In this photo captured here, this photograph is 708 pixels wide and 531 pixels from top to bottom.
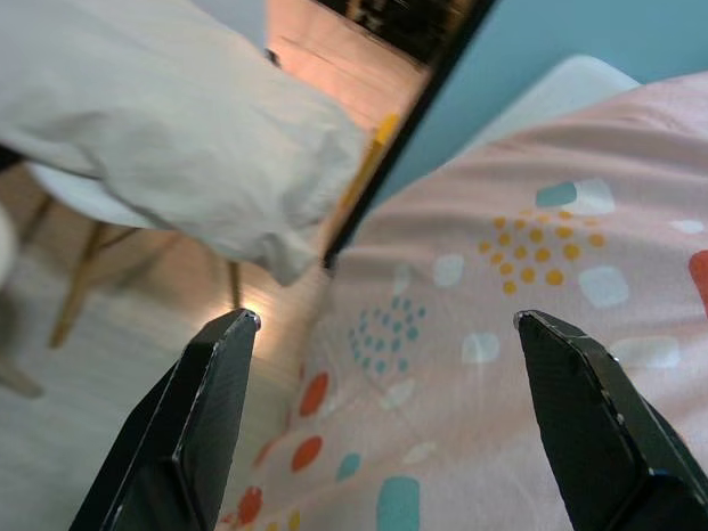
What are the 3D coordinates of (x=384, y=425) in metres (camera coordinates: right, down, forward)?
(0.013, 0.070, 0.206)

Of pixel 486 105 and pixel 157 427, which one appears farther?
pixel 486 105

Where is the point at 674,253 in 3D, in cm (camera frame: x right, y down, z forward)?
(13.4, -0.5, 19.5)

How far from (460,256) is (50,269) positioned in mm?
940

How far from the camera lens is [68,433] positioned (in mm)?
816

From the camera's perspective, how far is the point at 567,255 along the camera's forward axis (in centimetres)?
21.8

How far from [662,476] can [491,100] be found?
93.6cm

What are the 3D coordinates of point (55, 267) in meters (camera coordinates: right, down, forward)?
(-0.595, 0.003, 0.935)

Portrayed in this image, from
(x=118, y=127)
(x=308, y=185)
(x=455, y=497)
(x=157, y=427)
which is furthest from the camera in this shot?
(x=308, y=185)

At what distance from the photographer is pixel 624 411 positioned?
0.07 m

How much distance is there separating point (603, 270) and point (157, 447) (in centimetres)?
19.4

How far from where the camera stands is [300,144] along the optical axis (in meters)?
0.74

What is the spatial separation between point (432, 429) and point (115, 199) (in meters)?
0.56

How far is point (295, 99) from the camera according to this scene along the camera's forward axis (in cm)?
74.5

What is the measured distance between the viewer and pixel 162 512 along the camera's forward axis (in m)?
0.07

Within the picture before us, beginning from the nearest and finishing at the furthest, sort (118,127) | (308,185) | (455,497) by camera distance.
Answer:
(455,497)
(118,127)
(308,185)

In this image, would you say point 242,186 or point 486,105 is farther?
point 486,105

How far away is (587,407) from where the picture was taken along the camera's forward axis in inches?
3.21

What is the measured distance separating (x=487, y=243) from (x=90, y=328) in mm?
868

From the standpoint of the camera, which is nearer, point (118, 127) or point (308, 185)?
point (118, 127)

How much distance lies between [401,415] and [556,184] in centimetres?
15.7

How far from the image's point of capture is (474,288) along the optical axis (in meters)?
0.24

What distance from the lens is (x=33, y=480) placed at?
2.611 feet
